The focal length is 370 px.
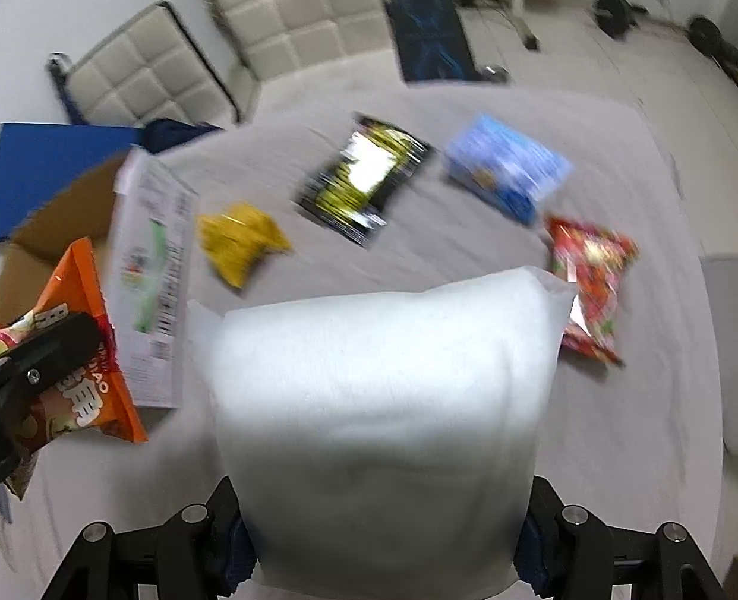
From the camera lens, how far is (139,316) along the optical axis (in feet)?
0.94

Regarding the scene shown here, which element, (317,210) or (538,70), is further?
(538,70)

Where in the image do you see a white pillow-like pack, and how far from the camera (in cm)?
(387, 406), 7.1 cm

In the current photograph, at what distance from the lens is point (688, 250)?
26.1cm

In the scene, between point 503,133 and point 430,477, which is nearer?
point 430,477

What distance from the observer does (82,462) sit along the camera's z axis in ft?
1.09

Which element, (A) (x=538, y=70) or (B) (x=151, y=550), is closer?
(B) (x=151, y=550)

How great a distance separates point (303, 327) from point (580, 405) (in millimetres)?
259

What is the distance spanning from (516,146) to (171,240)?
1.128 ft

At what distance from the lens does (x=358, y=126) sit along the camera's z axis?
0.34m

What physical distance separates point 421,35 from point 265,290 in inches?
55.07

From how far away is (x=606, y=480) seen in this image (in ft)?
0.73

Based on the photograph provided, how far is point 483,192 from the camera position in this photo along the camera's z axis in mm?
307

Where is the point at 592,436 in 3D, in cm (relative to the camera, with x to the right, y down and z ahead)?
(17.9, 10.4, 23.7)

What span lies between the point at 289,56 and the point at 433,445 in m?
1.08

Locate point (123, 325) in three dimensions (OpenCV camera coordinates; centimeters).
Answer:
(-21.1, 1.5, 26.4)

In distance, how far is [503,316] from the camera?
7.6 cm

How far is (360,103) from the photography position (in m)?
0.38
